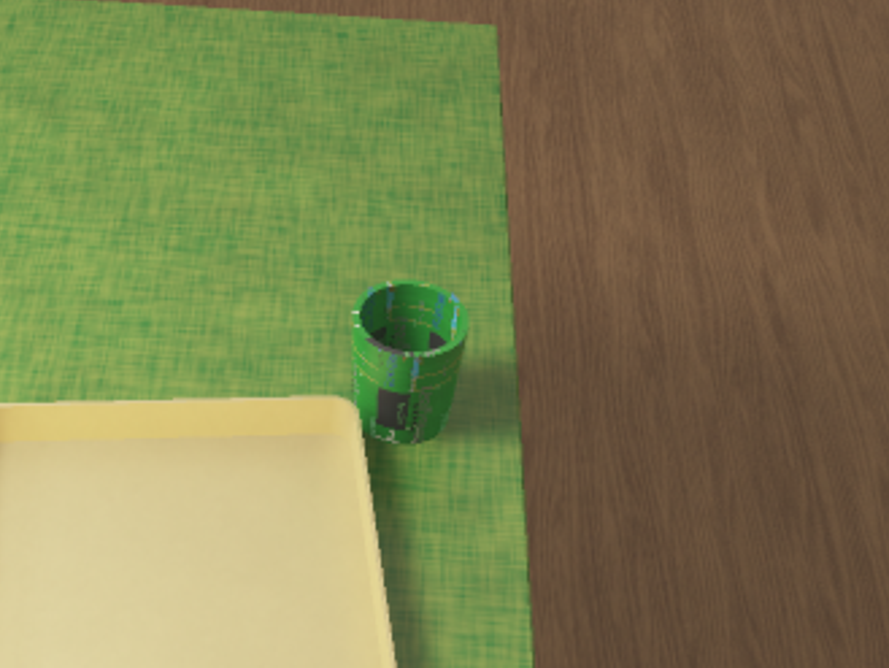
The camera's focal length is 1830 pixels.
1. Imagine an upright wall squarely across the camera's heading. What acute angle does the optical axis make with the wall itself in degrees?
49°
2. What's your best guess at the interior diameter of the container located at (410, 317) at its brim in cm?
6.3 cm
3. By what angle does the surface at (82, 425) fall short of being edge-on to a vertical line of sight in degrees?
2°
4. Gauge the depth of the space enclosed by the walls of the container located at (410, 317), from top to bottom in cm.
7.5 cm
